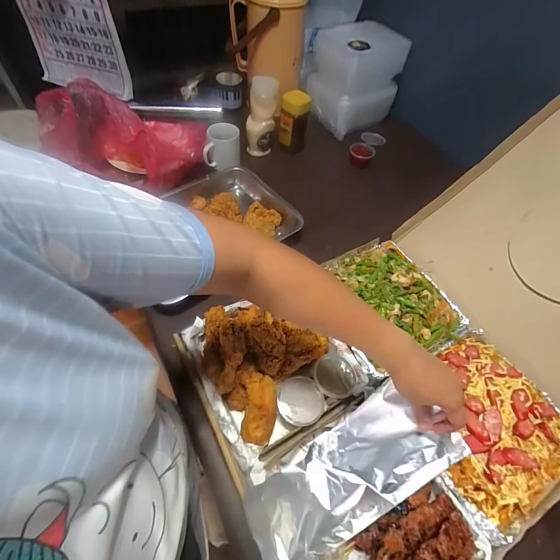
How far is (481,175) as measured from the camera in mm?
629

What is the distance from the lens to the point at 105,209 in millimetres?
192

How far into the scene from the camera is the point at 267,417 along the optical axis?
0.441 m

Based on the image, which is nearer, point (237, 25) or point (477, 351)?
point (477, 351)

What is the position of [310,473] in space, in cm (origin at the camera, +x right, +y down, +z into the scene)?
(4.1, 25.6, 40.8)

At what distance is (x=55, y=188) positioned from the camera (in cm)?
17.1

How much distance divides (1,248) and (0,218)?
1.4 cm

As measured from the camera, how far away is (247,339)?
47.4cm

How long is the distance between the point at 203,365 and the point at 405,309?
0.338 meters

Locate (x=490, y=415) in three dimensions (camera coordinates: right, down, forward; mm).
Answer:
(293, 188, 428)

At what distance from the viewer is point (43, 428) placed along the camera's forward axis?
0.172 metres

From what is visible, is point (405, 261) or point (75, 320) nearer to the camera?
point (75, 320)

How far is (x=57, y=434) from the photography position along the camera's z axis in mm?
178

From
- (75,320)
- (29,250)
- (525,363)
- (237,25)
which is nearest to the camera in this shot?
(29,250)

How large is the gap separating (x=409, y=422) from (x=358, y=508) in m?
0.122

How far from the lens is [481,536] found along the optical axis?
0.382 metres

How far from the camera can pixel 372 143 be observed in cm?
87.4

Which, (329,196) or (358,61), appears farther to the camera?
(329,196)

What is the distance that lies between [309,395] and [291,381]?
0.110 ft

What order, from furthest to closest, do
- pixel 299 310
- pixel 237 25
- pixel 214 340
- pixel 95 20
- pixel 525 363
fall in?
1. pixel 237 25
2. pixel 95 20
3. pixel 525 363
4. pixel 214 340
5. pixel 299 310

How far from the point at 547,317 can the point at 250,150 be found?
77.1 centimetres

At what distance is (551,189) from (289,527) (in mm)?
682

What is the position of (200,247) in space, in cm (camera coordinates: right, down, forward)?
(-6.3, -2.5, 24.3)
